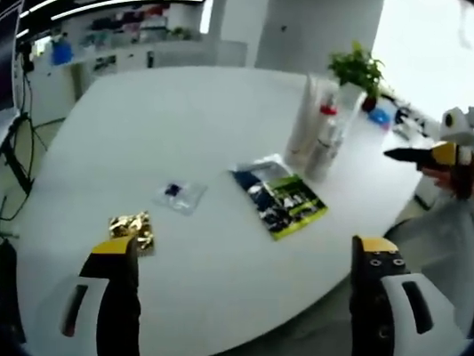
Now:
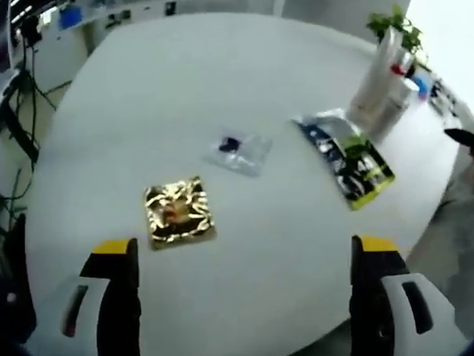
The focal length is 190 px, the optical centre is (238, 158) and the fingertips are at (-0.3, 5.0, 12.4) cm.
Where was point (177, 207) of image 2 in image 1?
[131, 232]
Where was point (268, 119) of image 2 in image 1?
[207, 169]
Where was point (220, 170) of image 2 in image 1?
[163, 209]
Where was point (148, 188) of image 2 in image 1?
[112, 218]
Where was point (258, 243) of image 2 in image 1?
[186, 261]
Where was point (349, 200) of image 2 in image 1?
[272, 232]
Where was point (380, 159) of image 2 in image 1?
[312, 195]
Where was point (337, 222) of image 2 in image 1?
[257, 249]
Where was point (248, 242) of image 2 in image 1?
[178, 260]
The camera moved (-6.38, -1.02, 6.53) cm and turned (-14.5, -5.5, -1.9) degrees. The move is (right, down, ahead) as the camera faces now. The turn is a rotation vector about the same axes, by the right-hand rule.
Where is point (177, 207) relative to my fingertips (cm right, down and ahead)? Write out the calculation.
In image 1: (131, 232)
Lens distortion: too large to triangulate
Depth by eye ≈ 17.1 cm
Right of the camera ≈ -5.8 cm
Down from the camera ≈ 4.7 cm
Offset = (right, down, depth) - fingertips = (-5.8, 4.7, 17.1) - (-0.3, 5.0, 12.4) = (-5.5, -0.3, 4.7) cm
Between the fingers? no
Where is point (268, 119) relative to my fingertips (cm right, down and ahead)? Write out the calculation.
In image 1: (207, 169)
Lens distortion: small
Corrected for the turn = (207, 169) rotated by (14.5, 5.5, 1.9) degrees = (226, 120)
Disparity in x = 226 - 268 = -42 px
Pixels from centre = 226 - 238 = -12 px
Depth = (focal length * move right - pixels from centre * move ahead) / disparity = (190 * (-6.38) - (-12) * 6.53) / (-42) = (-1212.2 - (-78.36)) / (-42) = -1133.84 / (-42) = 27.0 cm
Right of the camera = (x - centre x) * depth / focal length = (268 - 238) * 27.0 / 190 = 4.3 cm
Down from the camera = (y - centre y) * depth / focal length = (119 - 158) * 27.0 / 190 = -5.5 cm
Offset = (right, down, depth) - fingertips = (4.3, -5.5, 27.0) - (-0.3, 5.0, 12.4) = (4.6, -10.5, 14.6) cm
Between the fingers? no
